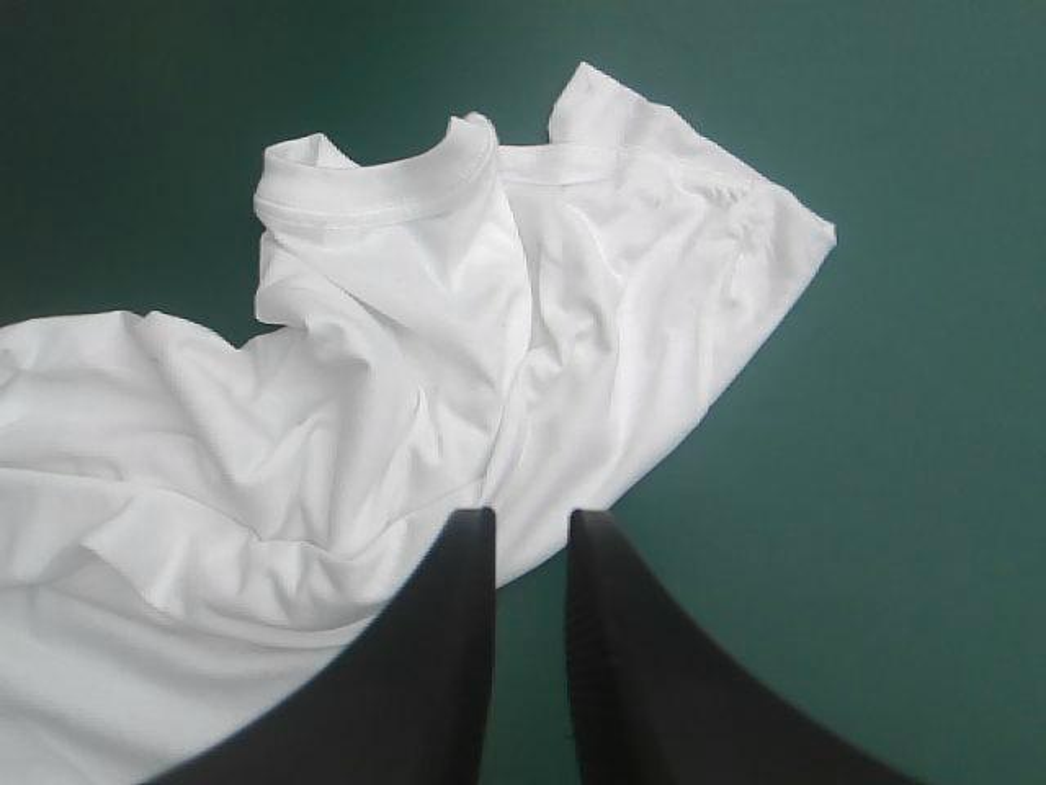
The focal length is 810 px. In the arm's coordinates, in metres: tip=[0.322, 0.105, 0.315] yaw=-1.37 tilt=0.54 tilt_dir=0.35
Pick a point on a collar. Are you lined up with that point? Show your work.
Collar: pixel (378, 182)
Spot straight below the gripper: (565, 522)
Error right in the picture ≈ -0.087 m
Error up in the picture ≈ 0.150 m
Picture right, in the arm's axes = (cos(yaw), sin(yaw)) = (cos(-1.37), sin(-1.37)) = (0.199, -0.980)
Picture up, in the arm's axes = (-sin(yaw), cos(yaw)) = (0.980, 0.199)
Move = error right · picture right + error up · picture up = -0.087 · (0.199, -0.980) + 0.150 · (0.980, 0.199) = (0.130, 0.115) m
Target = tip + move = (0.322, 0.105) + (0.130, 0.115) = (0.452, 0.220) m
Length of the move = √(0.130² + 0.115²) = 0.174 m
Lined up (within 0.02 m)? 0.174 ≥ 0.02, so no
